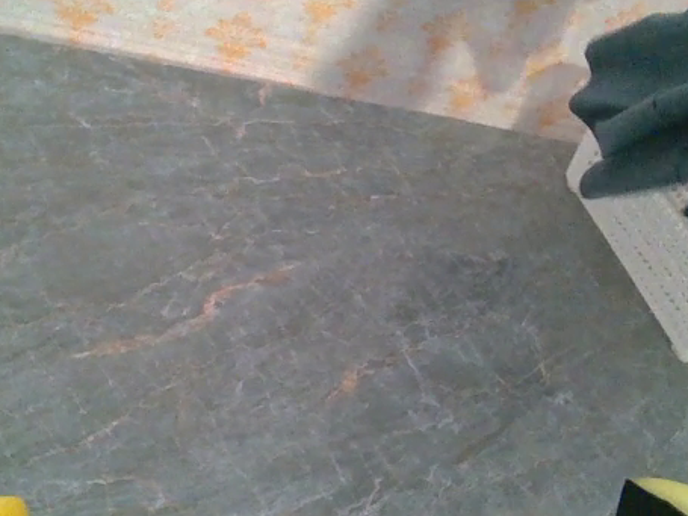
[INFO] closer one (the spot at [120, 433], the spot at [275, 85]): the spot at [120, 433]
[INFO] farther-by the spot at [159, 224] vs the spot at [241, 463]: 3.5 inches
[INFO] nearer to lens (the spot at [599, 360] / the spot at [590, 465]): the spot at [590, 465]
[INFO] the spot at [331, 313] depth: 18.0 inches
[INFO] the spot at [599, 360]–the spot at [275, 85] distance: 16.4 inches
[INFO] Euclidean distance the spot at [331, 313] to the spot at [159, 224]: 5.8 inches
[INFO] measured distance the spot at [241, 463] to the spot at [120, 433]: 2.9 inches
